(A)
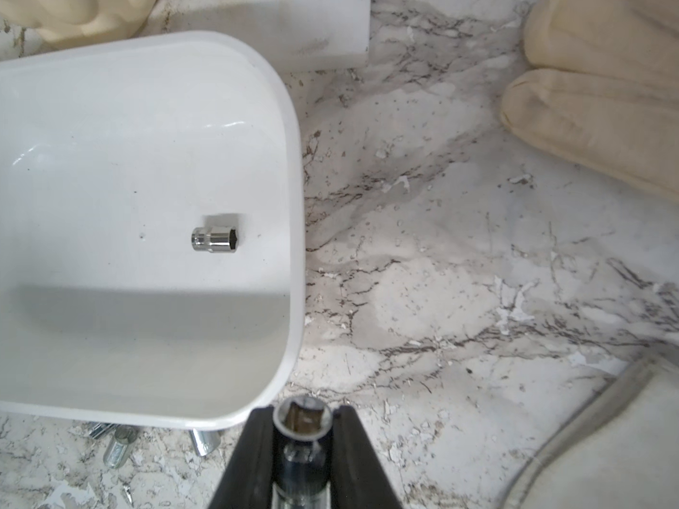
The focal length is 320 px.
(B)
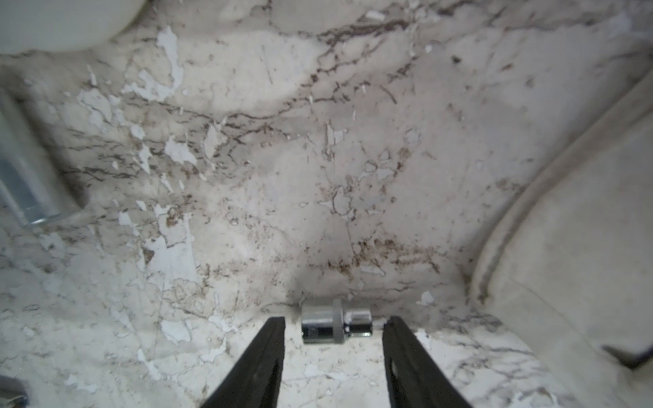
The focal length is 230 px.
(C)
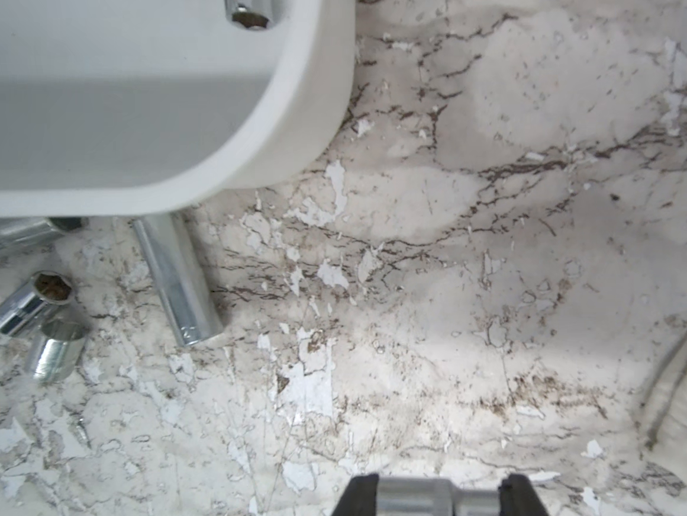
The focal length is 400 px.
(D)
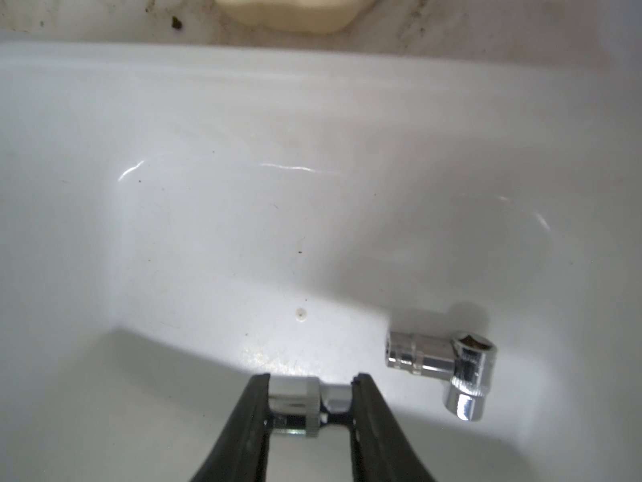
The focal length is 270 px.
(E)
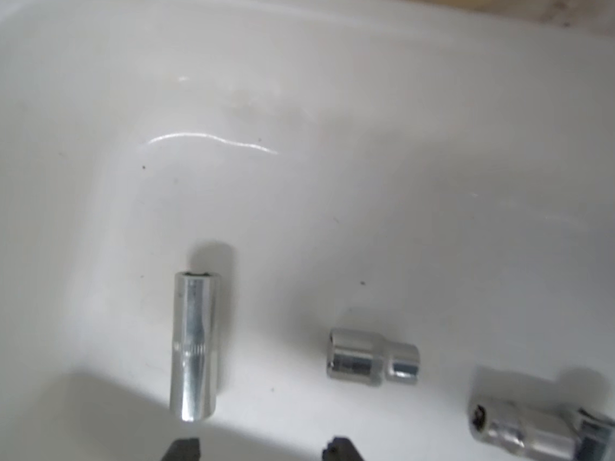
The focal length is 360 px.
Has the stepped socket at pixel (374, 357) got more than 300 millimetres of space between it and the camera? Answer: nope
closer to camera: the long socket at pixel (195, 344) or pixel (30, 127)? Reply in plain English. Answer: The long socket at pixel (195, 344) and pixel (30, 127) differ in depth, and the closer of them is pixel (30, 127).
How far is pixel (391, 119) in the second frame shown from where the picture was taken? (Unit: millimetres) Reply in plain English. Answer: Pixel (391, 119) in the second frame shown sits 86 millimetres from the camera.
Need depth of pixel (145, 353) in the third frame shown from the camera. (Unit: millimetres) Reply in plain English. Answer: Along the camera's viewing axis, pixel (145, 353) in the third frame shown is 191 millimetres out.
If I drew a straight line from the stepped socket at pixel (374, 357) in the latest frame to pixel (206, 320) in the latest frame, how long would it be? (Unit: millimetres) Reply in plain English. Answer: Going straight from the stepped socket at pixel (374, 357) in the latest frame to pixel (206, 320) in the latest frame covers 59 millimetres.
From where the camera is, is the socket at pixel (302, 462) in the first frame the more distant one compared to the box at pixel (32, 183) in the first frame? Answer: nope
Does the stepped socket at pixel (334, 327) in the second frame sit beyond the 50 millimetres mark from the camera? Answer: yep
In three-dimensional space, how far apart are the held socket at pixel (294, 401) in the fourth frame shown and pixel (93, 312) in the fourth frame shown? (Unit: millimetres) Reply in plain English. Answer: Taking depth into account, the held socket at pixel (294, 401) in the fourth frame shown and pixel (93, 312) in the fourth frame shown are 132 millimetres apart.
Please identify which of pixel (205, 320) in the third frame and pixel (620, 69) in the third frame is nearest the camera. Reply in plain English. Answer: Of the two, pixel (205, 320) in the third frame and pixel (620, 69) in the third frame, the one nearest the camera is pixel (620, 69) in the third frame.
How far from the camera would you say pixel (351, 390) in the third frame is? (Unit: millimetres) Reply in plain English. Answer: Looking through the camera, pixel (351, 390) in the third frame is about 164 millimetres away.
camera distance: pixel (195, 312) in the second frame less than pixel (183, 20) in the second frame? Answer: nope
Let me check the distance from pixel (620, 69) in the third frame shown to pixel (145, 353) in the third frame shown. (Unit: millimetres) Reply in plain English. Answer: The 3D distance between pixel (620, 69) in the third frame shown and pixel (145, 353) in the third frame shown comes to 214 millimetres.
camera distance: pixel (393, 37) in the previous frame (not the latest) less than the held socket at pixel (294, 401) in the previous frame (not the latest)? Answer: nope
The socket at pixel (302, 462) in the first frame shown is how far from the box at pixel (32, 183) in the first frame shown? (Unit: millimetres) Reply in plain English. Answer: Measured in 3D, the distance from the box at pixel (32, 183) in the first frame shown to the socket at pixel (302, 462) in the first frame shown is 266 millimetres.
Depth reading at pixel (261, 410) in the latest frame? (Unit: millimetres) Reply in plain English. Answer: Pixel (261, 410) in the latest frame appears at a camera distance of 134 millimetres.
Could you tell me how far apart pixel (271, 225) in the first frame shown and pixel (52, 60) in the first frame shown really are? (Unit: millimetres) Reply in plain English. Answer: The distance separating pixel (271, 225) in the first frame shown and pixel (52, 60) in the first frame shown is roughly 132 millimetres.
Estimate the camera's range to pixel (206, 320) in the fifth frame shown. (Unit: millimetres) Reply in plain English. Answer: In camera coordinates, pixel (206, 320) in the fifth frame shown has a depth of 129 millimetres.
